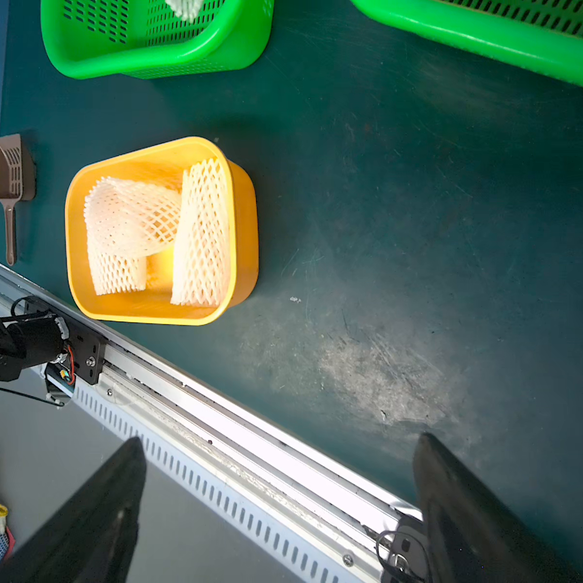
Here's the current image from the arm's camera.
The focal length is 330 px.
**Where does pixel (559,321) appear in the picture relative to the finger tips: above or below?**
above

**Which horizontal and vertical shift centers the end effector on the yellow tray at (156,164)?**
0.127 m left, then 0.028 m up

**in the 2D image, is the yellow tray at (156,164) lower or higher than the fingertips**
higher

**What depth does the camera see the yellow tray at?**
roughly 0.351 m

